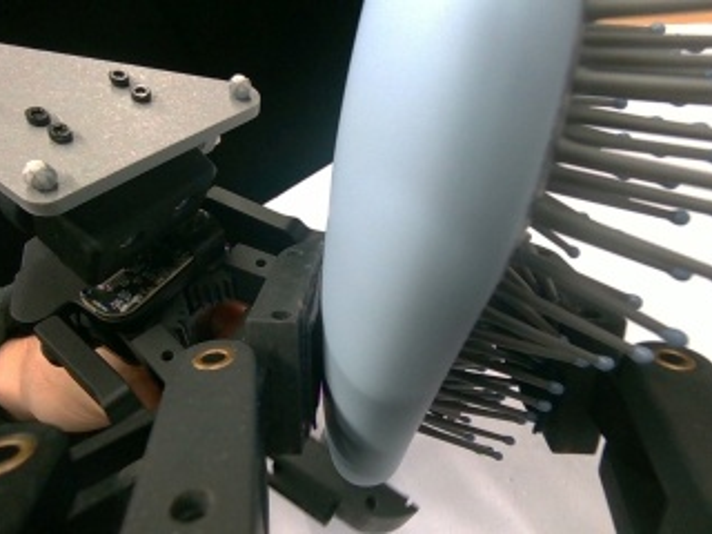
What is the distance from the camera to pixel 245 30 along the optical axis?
0.978 meters

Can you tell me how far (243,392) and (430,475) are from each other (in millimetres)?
160

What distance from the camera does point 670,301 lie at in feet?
0.702

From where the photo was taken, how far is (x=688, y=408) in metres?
0.060

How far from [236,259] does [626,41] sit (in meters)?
0.131

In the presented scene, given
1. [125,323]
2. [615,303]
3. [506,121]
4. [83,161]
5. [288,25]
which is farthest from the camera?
[288,25]

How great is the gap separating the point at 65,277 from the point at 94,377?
0.032 metres

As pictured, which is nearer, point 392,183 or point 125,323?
point 392,183

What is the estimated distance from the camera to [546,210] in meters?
0.068

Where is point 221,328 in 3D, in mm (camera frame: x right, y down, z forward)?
(-48, 22, 176)

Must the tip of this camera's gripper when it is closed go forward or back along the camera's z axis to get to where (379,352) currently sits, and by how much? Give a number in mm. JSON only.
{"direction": "back", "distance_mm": 44}

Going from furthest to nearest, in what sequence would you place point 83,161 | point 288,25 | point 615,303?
point 288,25 > point 83,161 > point 615,303

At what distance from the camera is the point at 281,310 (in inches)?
3.14

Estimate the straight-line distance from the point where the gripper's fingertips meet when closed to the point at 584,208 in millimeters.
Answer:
216

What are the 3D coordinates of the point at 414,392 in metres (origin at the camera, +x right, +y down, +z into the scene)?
(0.009, 0.019, 0.074)

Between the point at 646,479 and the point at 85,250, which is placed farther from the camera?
the point at 85,250

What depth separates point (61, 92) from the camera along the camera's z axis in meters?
0.124

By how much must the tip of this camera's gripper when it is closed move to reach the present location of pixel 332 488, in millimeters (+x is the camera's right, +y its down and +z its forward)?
(-19, 51, 13)

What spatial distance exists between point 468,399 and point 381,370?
0.102 ft

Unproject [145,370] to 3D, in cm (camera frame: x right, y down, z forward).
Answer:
(-6.2, 3.0, 14.4)

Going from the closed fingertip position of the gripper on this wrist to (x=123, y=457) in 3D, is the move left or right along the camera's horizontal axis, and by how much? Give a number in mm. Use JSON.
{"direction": "left", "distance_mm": 46}

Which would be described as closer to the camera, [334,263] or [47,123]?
[334,263]

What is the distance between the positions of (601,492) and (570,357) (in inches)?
4.96

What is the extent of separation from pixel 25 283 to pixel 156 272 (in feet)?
0.116

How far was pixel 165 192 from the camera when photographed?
14.0cm

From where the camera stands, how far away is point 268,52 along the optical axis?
1019 mm

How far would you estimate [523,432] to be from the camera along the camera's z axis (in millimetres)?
197
